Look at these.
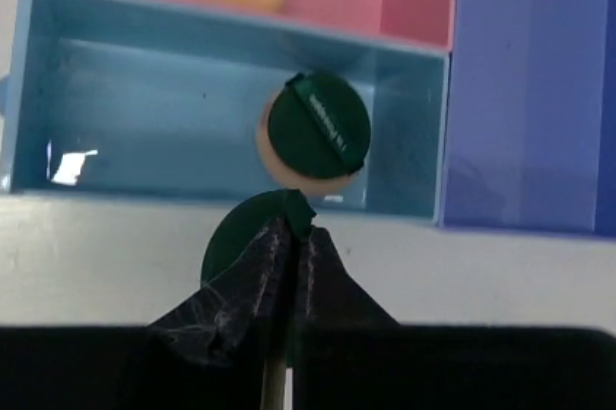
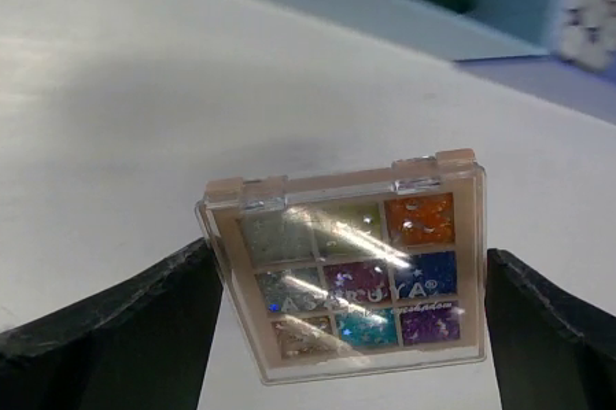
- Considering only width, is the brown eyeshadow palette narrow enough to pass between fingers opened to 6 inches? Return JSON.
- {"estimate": true}
